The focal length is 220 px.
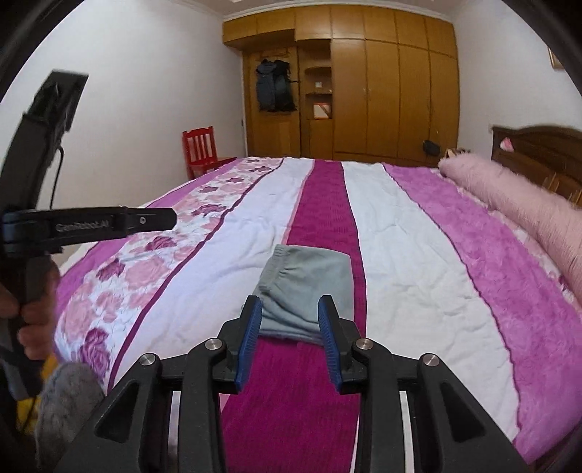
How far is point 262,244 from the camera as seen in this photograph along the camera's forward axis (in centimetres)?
56.6

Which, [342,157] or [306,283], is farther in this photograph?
[342,157]

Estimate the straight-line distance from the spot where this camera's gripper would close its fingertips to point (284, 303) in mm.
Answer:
217

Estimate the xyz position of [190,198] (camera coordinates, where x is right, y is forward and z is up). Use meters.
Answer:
(-0.426, 0.869, 0.193)

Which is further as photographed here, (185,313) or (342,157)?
(342,157)

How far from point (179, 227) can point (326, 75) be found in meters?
2.94

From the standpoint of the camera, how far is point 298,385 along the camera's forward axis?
260 mm

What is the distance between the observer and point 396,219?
0.68 m

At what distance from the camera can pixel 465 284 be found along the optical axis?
0.41 metres

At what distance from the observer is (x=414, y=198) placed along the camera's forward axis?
845mm

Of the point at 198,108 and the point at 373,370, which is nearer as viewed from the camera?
the point at 373,370

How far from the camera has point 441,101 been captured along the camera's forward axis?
79.77 inches

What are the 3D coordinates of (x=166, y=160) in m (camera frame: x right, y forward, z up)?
(-1.244, 1.870, 0.827)

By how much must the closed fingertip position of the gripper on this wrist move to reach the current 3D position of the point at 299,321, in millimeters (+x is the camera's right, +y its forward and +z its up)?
(12, 191, -79)

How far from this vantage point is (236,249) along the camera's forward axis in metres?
0.55

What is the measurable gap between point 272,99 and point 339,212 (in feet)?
8.91

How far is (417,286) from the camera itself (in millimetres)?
419

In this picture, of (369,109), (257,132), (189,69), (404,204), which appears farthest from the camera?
(257,132)

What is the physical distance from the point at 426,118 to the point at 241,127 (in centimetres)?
267.4

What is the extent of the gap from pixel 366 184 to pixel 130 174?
1.83 m

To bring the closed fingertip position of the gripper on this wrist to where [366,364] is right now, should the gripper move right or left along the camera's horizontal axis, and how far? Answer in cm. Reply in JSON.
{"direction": "right", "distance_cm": 2.6}

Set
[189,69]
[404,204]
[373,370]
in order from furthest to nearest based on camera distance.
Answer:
[189,69] > [404,204] > [373,370]

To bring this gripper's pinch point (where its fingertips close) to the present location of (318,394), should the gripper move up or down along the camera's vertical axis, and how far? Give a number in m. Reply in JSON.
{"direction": "down", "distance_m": 0.164}

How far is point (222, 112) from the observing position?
2510 millimetres

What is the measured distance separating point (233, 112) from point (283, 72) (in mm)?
930

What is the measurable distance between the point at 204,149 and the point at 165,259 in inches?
87.49

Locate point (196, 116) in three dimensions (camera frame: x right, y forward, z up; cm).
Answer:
(-107.6, 208.7, 145.1)
